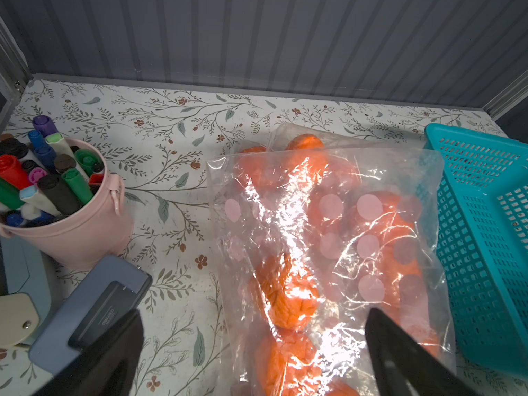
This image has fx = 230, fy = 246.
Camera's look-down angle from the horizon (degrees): 57
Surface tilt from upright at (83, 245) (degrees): 1
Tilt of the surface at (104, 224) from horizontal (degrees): 90
